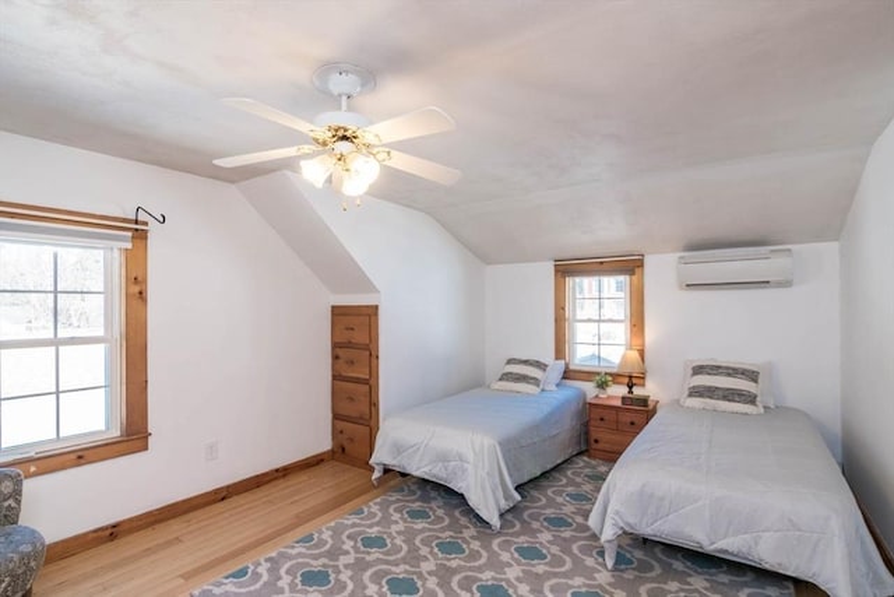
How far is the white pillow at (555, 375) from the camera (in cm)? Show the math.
Edge pixels: (558, 359), (549, 390)
Real size ≈ 32.0 cm
Apparent size = sqrt((558 - 549)^2 + (390 - 359)^2) = 32 px
Focal length ≈ 470 px
Distance from the camera = focal length * real size / apparent size = 470 * 32.0 / 32 = 470.0 cm
